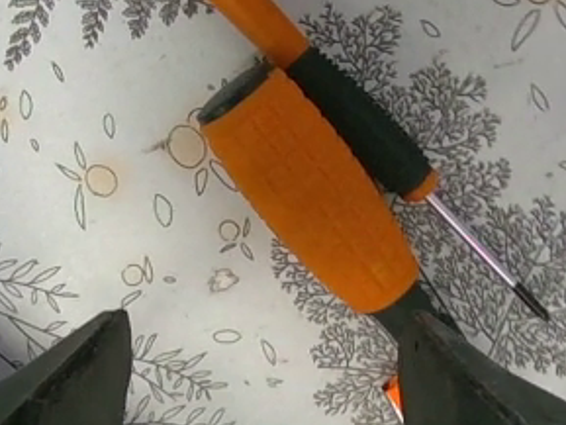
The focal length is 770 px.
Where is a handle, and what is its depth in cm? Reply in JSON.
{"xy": [290, 165], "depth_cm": 17.3}
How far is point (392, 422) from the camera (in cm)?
21.5
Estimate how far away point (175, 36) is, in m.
0.190
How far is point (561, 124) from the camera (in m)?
0.195
